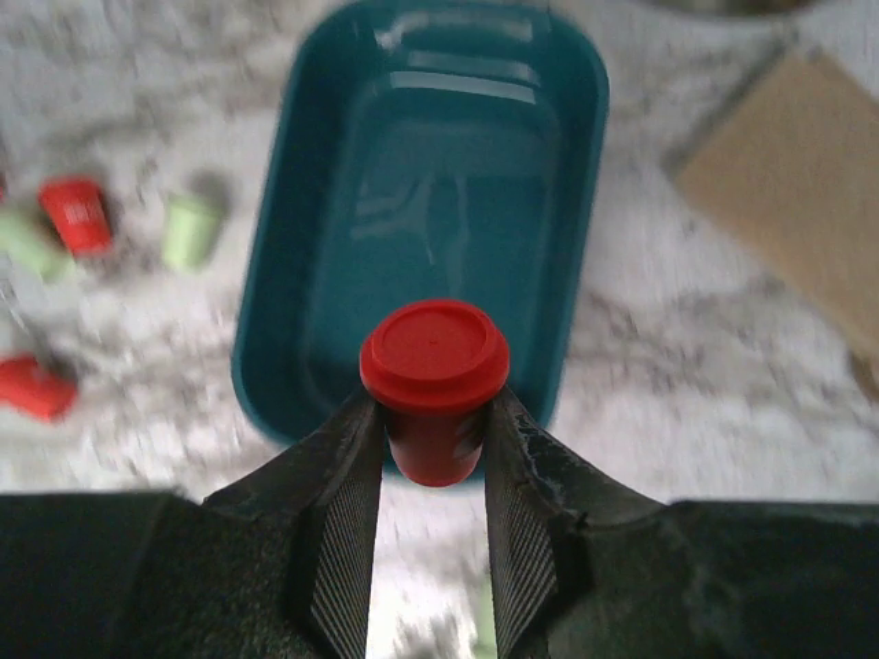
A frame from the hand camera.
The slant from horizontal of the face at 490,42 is 76°.
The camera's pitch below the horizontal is 83°.
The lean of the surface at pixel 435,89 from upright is 49°.
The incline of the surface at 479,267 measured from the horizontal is 1°.
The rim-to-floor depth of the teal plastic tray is 2.5 inches.
